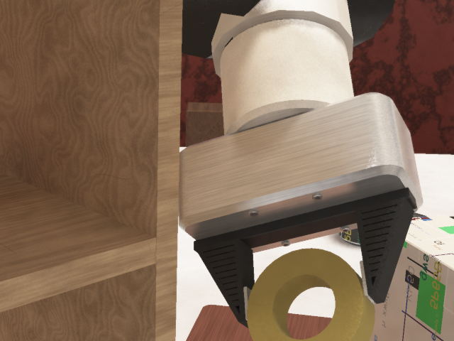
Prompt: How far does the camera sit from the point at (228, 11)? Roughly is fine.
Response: 0.46 meters.

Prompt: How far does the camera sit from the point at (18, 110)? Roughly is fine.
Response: 0.41 meters.

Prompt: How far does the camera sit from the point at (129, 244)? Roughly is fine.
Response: 0.34 meters.

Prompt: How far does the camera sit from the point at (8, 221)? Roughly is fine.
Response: 0.36 meters.

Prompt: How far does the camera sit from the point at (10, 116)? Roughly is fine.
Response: 0.42 meters.

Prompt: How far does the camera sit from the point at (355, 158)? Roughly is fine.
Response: 0.39 meters.

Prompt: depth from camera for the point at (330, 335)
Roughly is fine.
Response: 0.38 meters.

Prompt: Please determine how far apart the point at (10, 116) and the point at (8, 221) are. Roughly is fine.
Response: 0.08 meters.

